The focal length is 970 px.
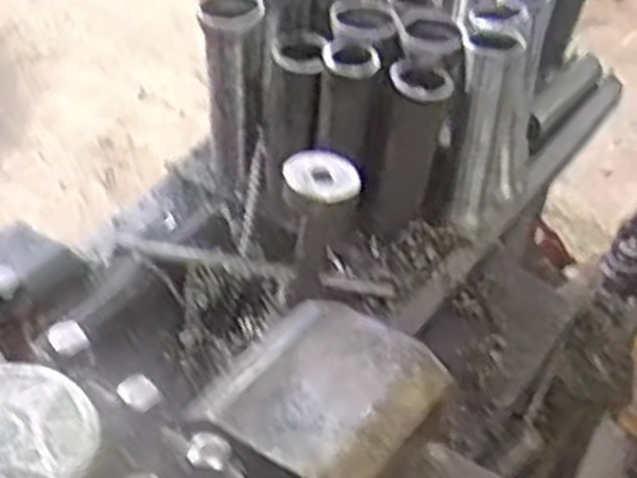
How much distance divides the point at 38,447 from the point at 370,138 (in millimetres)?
480

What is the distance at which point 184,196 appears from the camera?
92.3 centimetres

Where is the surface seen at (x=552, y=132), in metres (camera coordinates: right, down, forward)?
(0.277, -0.126, 1.170)

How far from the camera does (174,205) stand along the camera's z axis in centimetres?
92.0

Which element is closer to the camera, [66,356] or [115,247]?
[66,356]

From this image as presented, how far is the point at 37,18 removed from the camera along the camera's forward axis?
2.687m

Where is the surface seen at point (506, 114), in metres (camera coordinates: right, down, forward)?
(0.166, -0.111, 0.873)

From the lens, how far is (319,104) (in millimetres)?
805

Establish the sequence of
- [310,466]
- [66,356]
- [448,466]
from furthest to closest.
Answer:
[448,466]
[310,466]
[66,356]

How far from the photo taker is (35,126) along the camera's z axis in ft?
7.999

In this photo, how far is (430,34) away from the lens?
2.679 feet

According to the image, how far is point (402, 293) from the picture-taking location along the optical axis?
2.771 feet

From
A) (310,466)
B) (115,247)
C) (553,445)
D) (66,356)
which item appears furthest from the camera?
(553,445)

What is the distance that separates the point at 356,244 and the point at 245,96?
6.53 inches

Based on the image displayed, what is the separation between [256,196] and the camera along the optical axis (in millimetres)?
894

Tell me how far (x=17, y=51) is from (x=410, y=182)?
2.096 metres

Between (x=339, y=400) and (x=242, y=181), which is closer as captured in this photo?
(x=339, y=400)

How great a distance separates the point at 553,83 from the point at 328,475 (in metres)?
0.718

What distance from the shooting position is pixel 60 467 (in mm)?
397

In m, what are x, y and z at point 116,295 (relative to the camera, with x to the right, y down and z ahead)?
(-0.175, 0.048, 0.830)

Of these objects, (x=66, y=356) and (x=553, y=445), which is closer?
(x=66, y=356)

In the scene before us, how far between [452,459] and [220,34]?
405 millimetres

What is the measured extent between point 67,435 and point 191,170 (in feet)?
1.791
